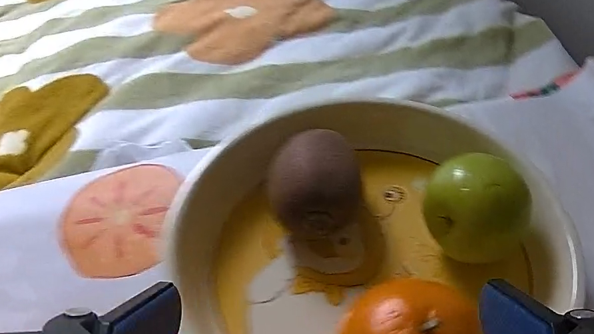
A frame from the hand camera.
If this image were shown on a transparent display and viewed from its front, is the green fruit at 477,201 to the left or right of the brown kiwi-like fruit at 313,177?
right
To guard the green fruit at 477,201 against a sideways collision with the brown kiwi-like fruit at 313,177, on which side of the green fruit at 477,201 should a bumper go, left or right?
left
